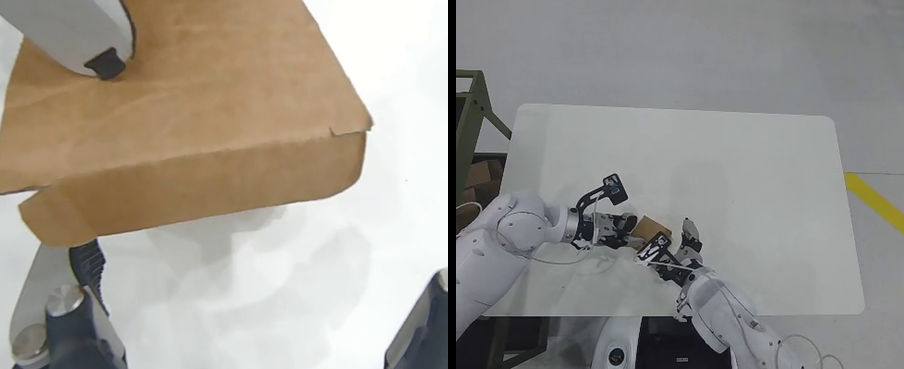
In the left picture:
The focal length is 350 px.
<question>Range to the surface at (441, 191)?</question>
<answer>about 8.0 in</answer>
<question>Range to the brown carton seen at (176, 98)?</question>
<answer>about 3.4 in</answer>
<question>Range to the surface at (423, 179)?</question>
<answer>about 8.0 in</answer>
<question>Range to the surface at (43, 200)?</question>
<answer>about 3.2 in</answer>
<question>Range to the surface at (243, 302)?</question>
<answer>about 7.7 in</answer>
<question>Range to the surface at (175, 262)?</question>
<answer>about 7.7 in</answer>
